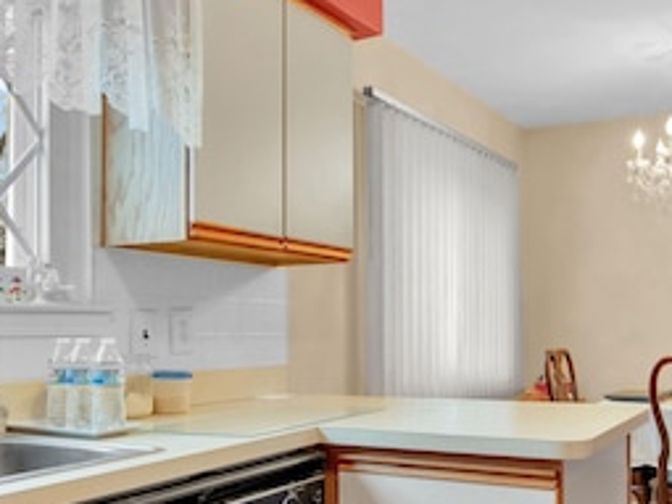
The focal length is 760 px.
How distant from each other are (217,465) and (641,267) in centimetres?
365

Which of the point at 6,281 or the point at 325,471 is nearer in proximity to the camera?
the point at 325,471

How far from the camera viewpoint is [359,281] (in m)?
3.46

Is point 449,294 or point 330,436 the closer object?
point 330,436

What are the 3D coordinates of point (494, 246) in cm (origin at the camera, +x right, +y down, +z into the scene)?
(96, -3, 446)

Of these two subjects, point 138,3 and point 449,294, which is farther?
point 449,294

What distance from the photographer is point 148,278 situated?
2295 millimetres

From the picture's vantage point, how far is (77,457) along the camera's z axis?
5.26 feet

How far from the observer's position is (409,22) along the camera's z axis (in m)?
3.41

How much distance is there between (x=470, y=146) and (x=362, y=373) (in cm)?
153

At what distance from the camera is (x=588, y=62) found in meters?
3.69

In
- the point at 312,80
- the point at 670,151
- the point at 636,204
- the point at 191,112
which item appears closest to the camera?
the point at 191,112

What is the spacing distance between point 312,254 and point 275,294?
36 cm

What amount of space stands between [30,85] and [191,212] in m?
0.44

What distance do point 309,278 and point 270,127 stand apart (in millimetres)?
952

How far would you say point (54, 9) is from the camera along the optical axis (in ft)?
5.86

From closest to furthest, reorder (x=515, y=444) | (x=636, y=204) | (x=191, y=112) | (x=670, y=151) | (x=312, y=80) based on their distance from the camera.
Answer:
(x=515, y=444)
(x=191, y=112)
(x=312, y=80)
(x=670, y=151)
(x=636, y=204)

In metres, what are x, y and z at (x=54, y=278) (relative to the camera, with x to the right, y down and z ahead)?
(-0.69, 0.08, 2.12)

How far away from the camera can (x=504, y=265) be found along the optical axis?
180 inches

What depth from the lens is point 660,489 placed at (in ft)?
9.61

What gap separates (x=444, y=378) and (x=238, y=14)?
2221 mm

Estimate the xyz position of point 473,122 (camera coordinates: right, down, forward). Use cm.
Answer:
(82, -74, 440)

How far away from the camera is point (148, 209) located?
6.90ft
